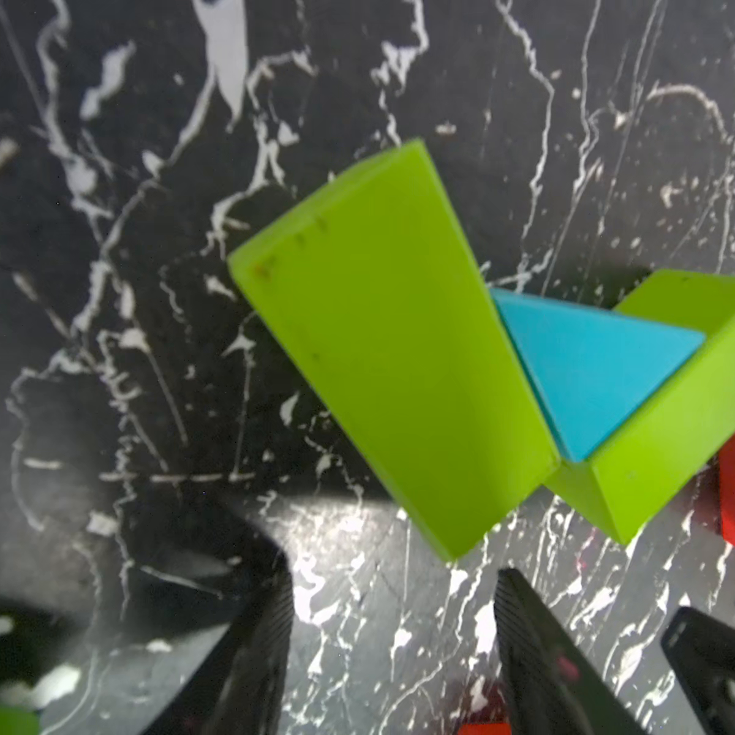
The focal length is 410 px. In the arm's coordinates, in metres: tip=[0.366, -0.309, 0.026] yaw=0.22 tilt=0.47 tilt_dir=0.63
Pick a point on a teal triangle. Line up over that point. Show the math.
Teal triangle: pixel (590, 376)
Where the gripper would land: (384, 569)
Error right in the picture ≈ 0.029 m
Error up in the picture ≈ 0.051 m
Picture right, in the arm's axes = (cos(yaw), sin(yaw)) = (cos(0.22), sin(0.22)) = (0.976, 0.218)
Picture up, in the arm's axes = (-sin(yaw), cos(yaw)) = (-0.218, 0.976)
Move = error right × picture right + error up × picture up = 0.029 × (0.976, 0.218) + 0.051 × (-0.218, 0.976) = (0.017, 0.056) m
Goal = tip + move = (0.366, -0.309) + (0.017, 0.056) = (0.383, -0.253) m
Length of the move = √(0.017² + 0.056²) = 0.059 m
Lined up to begin with (within 0.02 m)? 0.059 ≥ 0.02, so no
